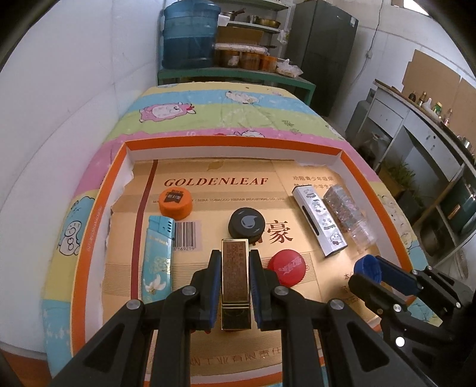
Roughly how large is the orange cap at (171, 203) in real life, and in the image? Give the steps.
Physical size ≈ 2.9 cm
Opposite edges: (158, 203), (192, 203)
Size in the image = 192 - 158 = 34 px
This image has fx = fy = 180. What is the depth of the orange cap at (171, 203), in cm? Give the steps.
Depth = focal length * physical size / size in the image = 180 * 2.9 / 34 = 15.4 cm
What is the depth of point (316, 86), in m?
1.526
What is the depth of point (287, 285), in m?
0.124
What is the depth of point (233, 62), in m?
0.690
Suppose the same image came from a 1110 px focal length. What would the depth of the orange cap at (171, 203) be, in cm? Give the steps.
Depth = focal length * physical size / size in the image = 1110 * 2.9 / 34 = 94.7 cm
